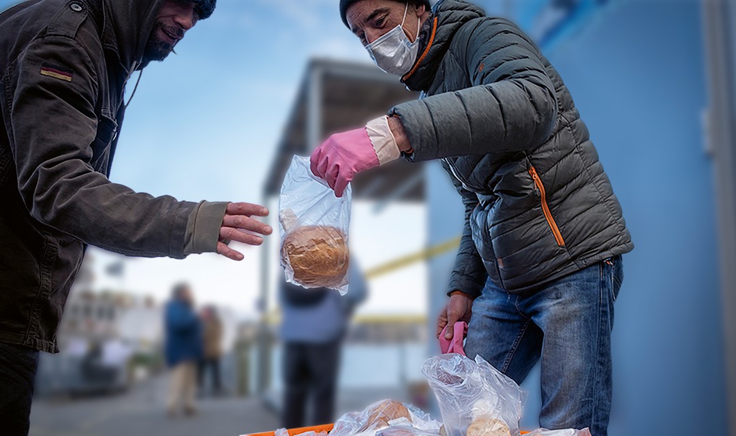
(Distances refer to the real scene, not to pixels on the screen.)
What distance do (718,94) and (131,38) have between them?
2.06 metres

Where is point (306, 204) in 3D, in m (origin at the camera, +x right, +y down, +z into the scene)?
(-0.10, -0.02, 1.04)

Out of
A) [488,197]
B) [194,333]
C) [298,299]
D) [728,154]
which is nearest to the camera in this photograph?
[488,197]

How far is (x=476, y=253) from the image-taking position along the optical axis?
1264 millimetres

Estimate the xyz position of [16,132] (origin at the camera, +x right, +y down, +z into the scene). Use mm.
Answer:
(-507, -123, 890)

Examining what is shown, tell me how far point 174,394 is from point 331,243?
476 centimetres

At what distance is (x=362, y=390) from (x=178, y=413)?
5.91 feet

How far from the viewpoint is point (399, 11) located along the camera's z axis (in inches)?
45.1

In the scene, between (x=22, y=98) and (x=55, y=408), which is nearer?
(x=22, y=98)

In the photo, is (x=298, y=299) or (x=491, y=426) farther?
(x=298, y=299)

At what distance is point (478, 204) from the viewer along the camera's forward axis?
1.15 metres

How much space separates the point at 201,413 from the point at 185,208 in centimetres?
486

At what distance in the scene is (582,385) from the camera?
0.96m

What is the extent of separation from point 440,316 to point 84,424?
482cm

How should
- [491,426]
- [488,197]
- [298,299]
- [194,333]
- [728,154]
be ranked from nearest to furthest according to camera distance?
[491,426], [488,197], [728,154], [298,299], [194,333]

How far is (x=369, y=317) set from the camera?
18.0 ft

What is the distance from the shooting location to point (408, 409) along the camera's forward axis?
1.08 m

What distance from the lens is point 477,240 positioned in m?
1.13

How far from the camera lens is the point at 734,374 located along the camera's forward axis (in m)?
2.11

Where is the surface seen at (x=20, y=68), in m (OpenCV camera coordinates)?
(-0.51, -0.22, 0.91)

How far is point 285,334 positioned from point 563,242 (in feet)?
8.16

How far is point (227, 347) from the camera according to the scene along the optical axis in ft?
18.6
